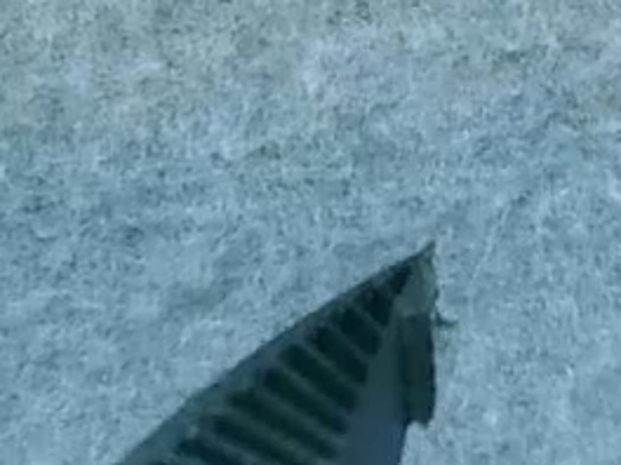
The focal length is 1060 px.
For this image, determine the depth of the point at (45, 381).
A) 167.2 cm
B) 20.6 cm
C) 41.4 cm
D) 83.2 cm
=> B) 20.6 cm
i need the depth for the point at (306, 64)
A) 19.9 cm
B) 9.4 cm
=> A) 19.9 cm
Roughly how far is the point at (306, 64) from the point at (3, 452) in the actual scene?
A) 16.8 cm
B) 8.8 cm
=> B) 8.8 cm
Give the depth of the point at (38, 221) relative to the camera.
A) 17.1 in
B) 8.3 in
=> B) 8.3 in
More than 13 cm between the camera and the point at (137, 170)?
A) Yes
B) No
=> A) Yes
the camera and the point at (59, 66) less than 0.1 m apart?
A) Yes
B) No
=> B) No
